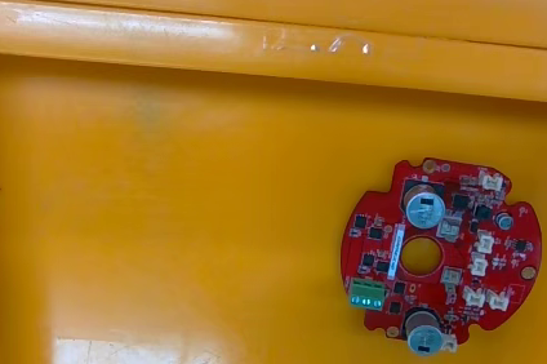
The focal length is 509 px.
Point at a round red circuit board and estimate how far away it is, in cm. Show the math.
Pixel: (442, 254)
Opposite edges: (364, 323), (510, 189)
Span in the image = √((510 − 364)² + (323 − 189)²) = 198 px
Physical span ≈ 9.2 cm
Distance from the camera = focal length × physical span ÷ span in the image = 509 × 9.2 ÷ 198 = 23.7 cm
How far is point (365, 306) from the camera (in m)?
0.23
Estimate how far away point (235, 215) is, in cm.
23.3
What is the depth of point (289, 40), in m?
0.15
